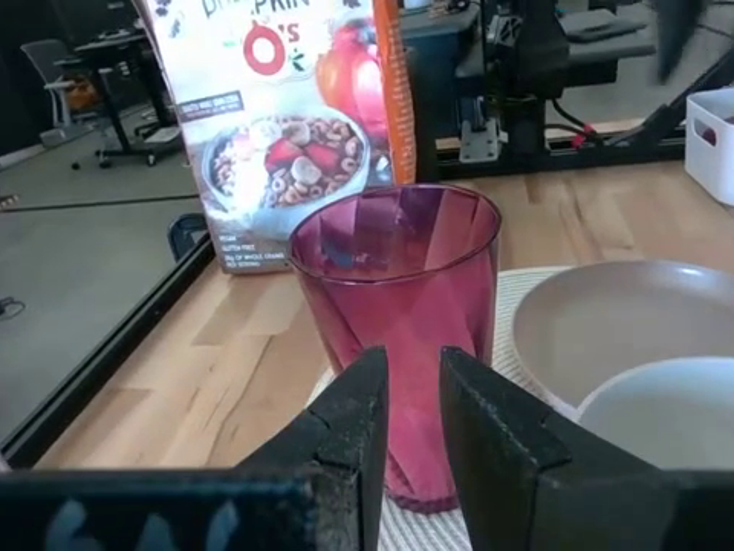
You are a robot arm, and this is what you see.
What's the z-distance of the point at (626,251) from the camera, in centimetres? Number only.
45.2
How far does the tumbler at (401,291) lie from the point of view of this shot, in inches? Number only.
6.9
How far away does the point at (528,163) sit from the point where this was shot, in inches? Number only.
25.1
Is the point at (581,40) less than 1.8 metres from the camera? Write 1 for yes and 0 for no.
1
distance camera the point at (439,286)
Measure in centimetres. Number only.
17.7
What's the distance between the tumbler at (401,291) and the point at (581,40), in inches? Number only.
42.4
